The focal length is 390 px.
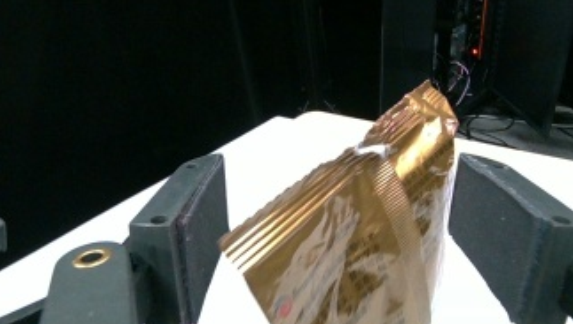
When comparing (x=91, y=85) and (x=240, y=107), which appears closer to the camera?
(x=91, y=85)

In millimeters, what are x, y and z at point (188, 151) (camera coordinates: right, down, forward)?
(-312, -34, 1261)

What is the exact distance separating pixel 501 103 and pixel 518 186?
2075 mm

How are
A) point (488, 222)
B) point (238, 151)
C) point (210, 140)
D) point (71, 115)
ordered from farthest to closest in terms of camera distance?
point (210, 140) → point (71, 115) → point (238, 151) → point (488, 222)

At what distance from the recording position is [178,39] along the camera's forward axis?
1143 millimetres

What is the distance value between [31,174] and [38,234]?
0.522ft

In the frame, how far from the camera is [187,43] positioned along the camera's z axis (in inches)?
45.96

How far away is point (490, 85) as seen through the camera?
5.949ft

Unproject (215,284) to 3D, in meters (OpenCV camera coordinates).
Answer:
(-0.060, 0.104, 0.329)

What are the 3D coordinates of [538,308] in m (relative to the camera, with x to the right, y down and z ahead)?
(0.048, 0.028, 0.071)

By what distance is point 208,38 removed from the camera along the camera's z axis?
3.985 feet

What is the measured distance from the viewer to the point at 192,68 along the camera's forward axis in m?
1.199

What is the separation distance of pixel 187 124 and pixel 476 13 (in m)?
1.435

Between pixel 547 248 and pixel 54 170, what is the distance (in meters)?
1.113

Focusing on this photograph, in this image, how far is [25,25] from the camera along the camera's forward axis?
2.893 feet

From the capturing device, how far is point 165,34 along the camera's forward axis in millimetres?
1114

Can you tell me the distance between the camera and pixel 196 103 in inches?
48.73

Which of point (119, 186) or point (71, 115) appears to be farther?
point (119, 186)

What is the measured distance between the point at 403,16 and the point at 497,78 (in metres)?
0.701

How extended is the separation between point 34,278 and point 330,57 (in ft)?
4.377

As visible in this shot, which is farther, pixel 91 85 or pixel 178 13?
pixel 178 13

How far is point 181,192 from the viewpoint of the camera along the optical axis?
8.2cm

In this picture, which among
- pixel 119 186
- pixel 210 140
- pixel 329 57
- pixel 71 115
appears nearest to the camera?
pixel 71 115
